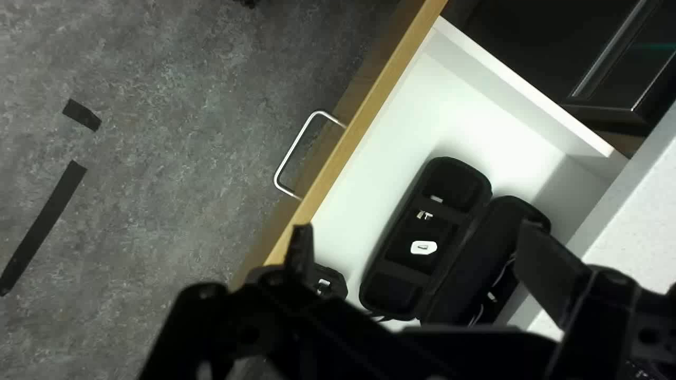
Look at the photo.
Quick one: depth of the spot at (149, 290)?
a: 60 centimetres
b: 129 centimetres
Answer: b
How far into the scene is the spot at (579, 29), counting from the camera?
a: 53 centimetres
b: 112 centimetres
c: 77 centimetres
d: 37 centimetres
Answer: c
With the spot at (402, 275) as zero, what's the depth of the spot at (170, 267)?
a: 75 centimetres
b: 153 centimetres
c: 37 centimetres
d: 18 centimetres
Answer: a
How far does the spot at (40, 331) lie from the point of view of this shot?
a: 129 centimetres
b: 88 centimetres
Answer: a
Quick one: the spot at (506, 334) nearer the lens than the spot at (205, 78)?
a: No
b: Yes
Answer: b
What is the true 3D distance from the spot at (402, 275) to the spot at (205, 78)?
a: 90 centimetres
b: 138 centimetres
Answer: a
